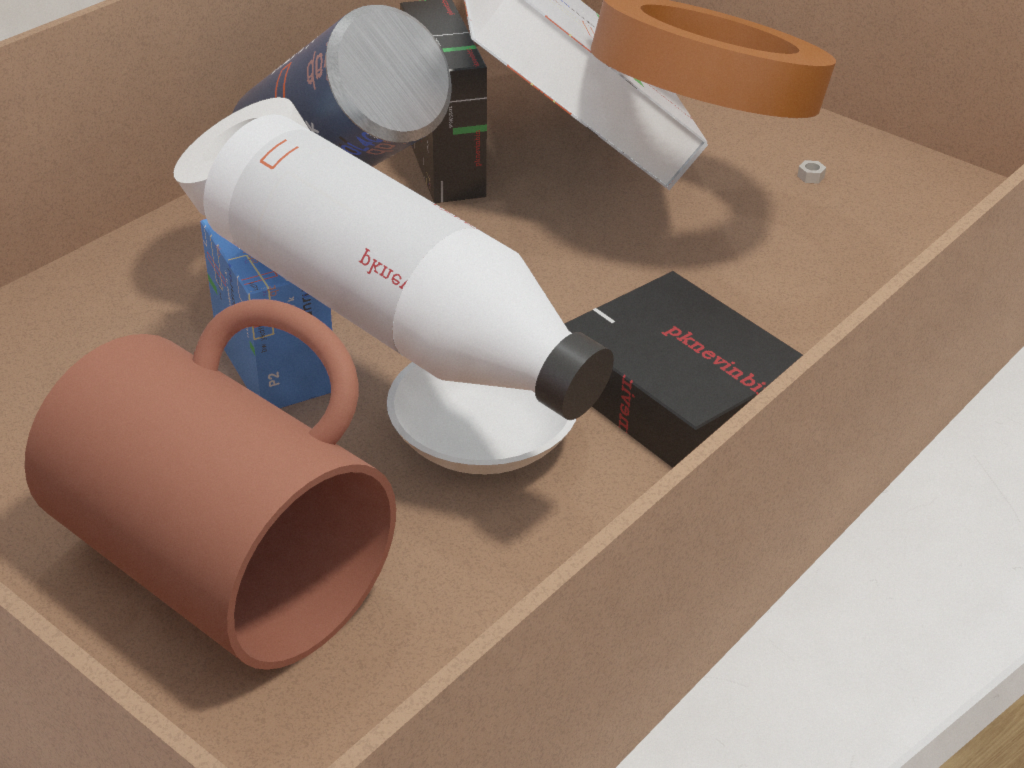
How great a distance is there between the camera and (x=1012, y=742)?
5.247 ft

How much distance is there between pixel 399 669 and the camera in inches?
21.21

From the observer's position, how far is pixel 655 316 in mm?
660

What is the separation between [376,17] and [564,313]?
164 millimetres

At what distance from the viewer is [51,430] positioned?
53.8cm

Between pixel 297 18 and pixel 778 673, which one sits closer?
pixel 778 673

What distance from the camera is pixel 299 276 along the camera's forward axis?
0.580 metres

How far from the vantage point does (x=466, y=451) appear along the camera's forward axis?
0.626 metres

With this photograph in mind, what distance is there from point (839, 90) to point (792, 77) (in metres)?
0.228

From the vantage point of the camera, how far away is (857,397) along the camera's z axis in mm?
543

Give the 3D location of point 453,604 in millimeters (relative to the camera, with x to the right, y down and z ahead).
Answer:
(-22, 84, 564)

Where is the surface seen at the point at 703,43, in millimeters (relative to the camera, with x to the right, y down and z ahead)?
(82, -146, 633)

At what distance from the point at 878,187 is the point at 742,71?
19.8 cm

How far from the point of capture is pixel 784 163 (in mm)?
823

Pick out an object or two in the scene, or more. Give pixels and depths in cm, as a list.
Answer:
- nut [811, 172]: 80.3 cm

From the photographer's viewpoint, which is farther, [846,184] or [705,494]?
[846,184]

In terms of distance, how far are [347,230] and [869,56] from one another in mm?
402

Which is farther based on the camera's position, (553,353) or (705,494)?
(553,353)
